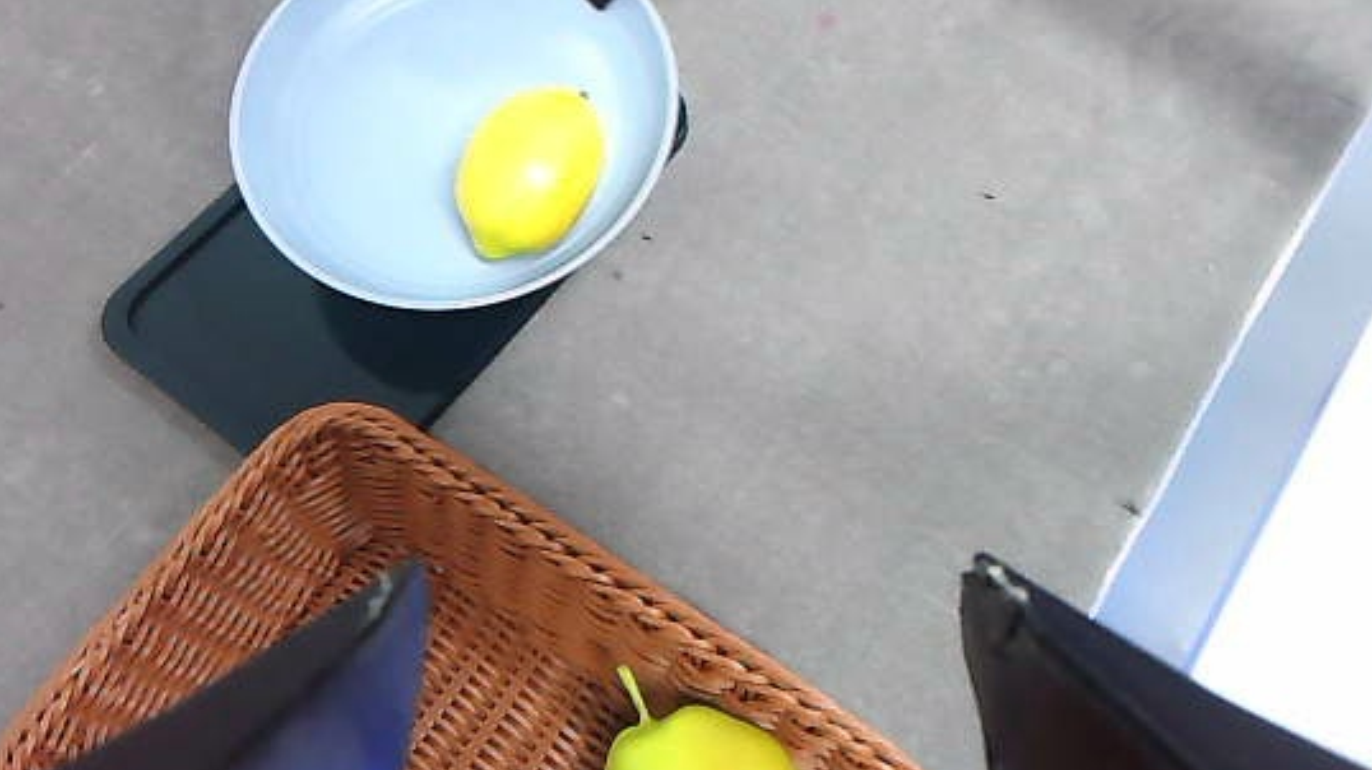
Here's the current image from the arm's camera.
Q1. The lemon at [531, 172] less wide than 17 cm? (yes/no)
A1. yes

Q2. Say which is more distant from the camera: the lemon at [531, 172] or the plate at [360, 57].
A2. the plate

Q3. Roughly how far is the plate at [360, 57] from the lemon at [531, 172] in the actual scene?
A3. roughly 15.2 cm

